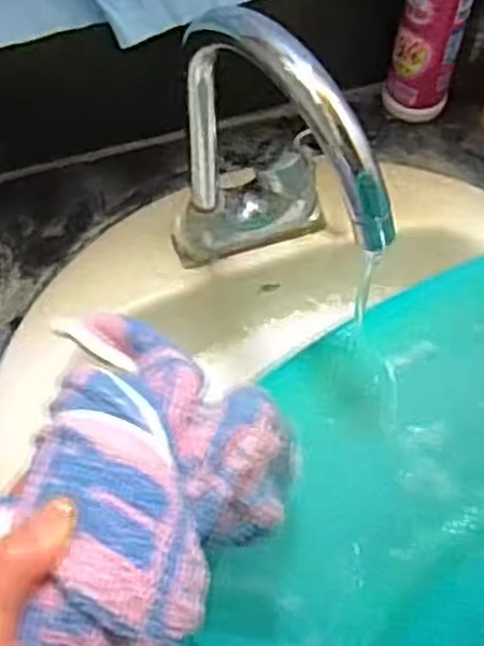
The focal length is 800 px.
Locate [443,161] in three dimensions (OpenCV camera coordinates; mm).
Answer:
(198, -159, 774)

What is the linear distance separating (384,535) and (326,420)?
0.288ft

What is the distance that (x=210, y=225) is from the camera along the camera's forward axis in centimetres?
65.6

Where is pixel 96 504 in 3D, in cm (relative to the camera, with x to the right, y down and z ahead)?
(-5.3, 6.6, 29.7)

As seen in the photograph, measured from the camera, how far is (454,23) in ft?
2.27

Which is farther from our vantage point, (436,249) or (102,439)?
(436,249)

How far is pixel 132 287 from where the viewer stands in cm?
66.4

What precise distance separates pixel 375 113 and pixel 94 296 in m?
0.35

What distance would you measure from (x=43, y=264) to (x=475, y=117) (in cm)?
44.3

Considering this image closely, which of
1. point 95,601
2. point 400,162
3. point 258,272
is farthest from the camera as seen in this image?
point 400,162

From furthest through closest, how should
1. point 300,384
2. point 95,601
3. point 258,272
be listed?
1. point 258,272
2. point 300,384
3. point 95,601

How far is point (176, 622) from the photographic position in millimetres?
297

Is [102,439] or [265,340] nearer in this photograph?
[102,439]

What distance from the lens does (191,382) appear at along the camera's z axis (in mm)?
373

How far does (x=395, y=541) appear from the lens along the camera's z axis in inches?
22.11

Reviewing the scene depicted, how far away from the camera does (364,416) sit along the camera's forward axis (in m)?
0.58

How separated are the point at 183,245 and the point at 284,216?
0.293ft

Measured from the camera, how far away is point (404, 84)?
2.466 ft

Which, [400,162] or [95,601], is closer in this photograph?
[95,601]

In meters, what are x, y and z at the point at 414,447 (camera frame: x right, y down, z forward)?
(0.124, 0.089, 0.575)

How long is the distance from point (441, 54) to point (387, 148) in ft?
0.36

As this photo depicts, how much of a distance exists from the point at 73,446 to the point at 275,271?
1.355ft

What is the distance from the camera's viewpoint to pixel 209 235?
0.66 m
